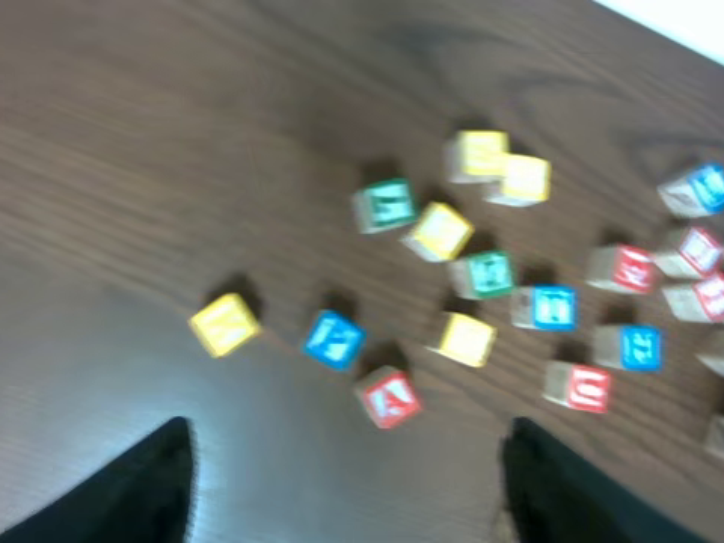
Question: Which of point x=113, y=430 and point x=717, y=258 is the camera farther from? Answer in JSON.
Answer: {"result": "point x=717, y=258"}

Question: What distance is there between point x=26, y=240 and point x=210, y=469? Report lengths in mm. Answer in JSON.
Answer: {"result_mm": 197}

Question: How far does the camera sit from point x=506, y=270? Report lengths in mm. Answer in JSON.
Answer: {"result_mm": 351}

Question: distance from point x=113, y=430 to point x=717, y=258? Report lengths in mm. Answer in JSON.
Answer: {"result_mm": 494}

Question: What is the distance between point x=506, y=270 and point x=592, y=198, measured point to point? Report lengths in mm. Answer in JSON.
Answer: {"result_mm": 116}

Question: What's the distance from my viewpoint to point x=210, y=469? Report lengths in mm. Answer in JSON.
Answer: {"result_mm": 332}

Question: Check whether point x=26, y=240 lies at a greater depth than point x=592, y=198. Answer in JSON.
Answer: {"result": false}

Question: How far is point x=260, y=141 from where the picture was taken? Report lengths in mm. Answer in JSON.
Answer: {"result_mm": 349}

